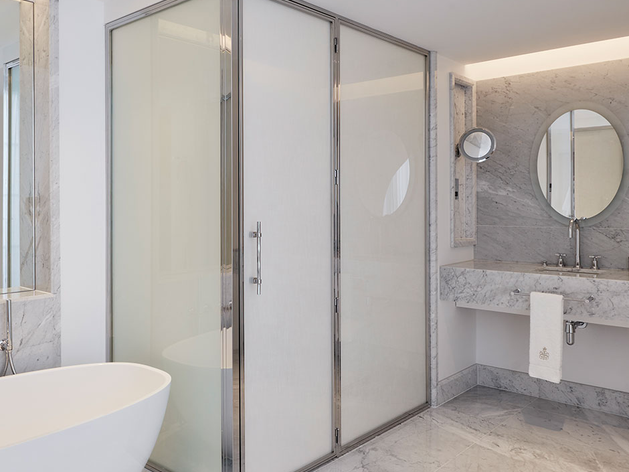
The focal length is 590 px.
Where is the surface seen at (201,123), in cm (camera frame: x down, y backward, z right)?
(-48, -250, -48)

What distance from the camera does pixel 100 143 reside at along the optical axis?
8.99 ft

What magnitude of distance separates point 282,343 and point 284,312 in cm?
14

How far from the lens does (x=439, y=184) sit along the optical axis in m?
3.80

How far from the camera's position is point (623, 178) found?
3.71m

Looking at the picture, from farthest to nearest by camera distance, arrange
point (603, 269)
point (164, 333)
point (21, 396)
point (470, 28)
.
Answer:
point (603, 269)
point (470, 28)
point (164, 333)
point (21, 396)

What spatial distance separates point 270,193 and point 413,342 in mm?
1518

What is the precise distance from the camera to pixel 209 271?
251 cm

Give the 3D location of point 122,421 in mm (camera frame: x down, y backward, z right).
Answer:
(623, -1945, -648)

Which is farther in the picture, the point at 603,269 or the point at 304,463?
the point at 603,269

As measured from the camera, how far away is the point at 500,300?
366 cm

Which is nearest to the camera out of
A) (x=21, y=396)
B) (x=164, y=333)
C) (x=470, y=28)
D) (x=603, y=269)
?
(x=21, y=396)

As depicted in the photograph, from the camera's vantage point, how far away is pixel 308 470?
9.22 ft

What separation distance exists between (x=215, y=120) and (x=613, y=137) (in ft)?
8.46

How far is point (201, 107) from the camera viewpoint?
8.18ft

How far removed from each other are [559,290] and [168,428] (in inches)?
89.2

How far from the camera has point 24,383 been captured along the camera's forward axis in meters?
2.24

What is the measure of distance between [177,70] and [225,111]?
0.34 meters

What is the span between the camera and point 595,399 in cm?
383

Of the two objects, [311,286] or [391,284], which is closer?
[311,286]

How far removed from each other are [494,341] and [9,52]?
3476mm

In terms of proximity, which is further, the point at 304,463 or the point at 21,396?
the point at 304,463

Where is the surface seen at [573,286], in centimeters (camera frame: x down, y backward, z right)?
(28, -340, 143)
